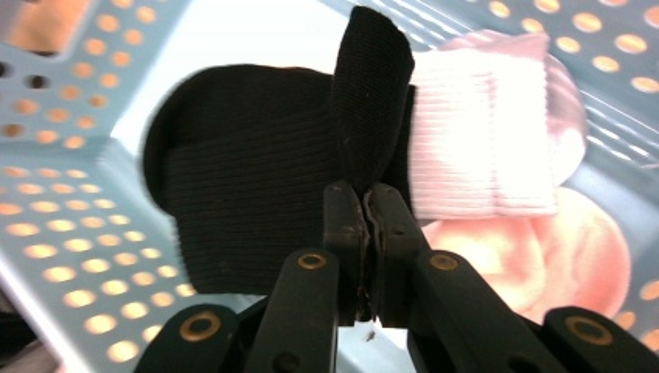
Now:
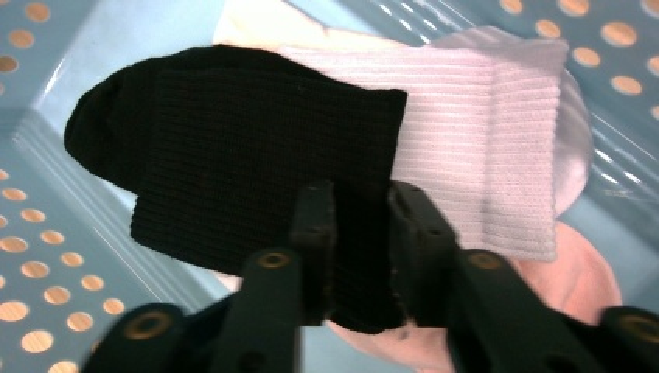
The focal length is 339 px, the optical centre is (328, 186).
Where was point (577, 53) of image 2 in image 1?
[560, 42]
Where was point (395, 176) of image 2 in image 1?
[413, 158]
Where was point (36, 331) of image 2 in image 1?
[133, 304]
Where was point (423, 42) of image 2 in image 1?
[430, 48]
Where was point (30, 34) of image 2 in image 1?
[115, 77]
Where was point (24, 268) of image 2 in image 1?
[118, 258]
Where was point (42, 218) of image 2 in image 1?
[126, 222]
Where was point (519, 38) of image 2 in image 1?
[510, 35]
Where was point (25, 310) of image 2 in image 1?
[124, 288]
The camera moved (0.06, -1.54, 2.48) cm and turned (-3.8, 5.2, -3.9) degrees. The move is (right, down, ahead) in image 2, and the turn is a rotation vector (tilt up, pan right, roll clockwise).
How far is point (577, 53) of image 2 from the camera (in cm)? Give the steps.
Same point in image 1: (560, 42)
Lens distortion: small
Without the rotation = (560, 42) rotated by (3.8, -5.2, 3.9) degrees = (533, 39)
Disparity in x = 533 - 577 = -44 px
Pixels from centre = 533 - 328 = 205 px
Depth = (focal length * move right - pixels from centre * move ahead) / disparity = (339 * 0.06 - 205 * 2.48) / (-44) = (20.34 - 508.4) / (-44) = -488.06 / (-44) = 11.1 cm
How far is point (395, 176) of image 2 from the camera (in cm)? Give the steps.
Same point in image 1: (413, 158)
Lens distortion: small
Without the rotation = (413, 158) rotated by (3.8, -5.2, 3.9) degrees = (384, 141)
Disparity in y = 141 - 176 = -35 px
Pixels from centre = 141 - 186 = -45 px
Depth = (focal length * move down - pixels from centre * move ahead) / disparity = (339 * (-1.54) - (-45) * 2.48) / (-35) = (-522.06 - (-111.6)) / (-35) = -410.46 / (-35) = 11.7 cm
